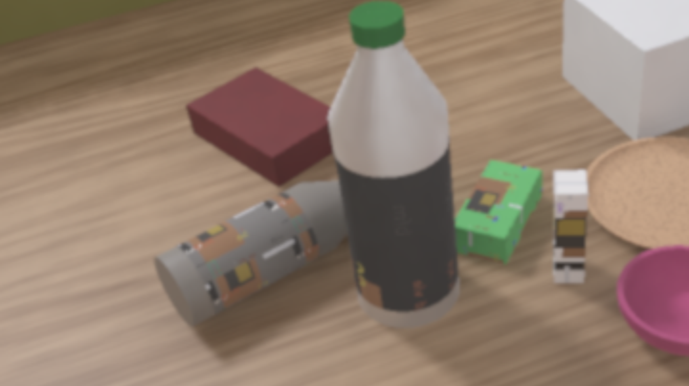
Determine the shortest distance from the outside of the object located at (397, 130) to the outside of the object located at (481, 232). Around 1.2 centimeters.
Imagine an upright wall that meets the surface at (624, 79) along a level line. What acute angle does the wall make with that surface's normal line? Around 90°.
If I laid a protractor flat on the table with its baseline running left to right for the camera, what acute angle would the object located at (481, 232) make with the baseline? Around 63°.
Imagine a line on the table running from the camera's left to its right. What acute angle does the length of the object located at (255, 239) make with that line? Around 34°.
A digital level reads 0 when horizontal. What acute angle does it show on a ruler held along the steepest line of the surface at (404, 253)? Around 90°.
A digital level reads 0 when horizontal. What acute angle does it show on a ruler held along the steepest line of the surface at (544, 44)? Around 0°.
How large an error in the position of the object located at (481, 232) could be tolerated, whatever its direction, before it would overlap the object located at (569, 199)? Around 2.8 centimeters.
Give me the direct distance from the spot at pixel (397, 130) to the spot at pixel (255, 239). Around 15.5 centimeters.
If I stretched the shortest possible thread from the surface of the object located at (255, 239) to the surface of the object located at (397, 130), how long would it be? Around 2.2 centimeters.
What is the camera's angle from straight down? Around 51°.
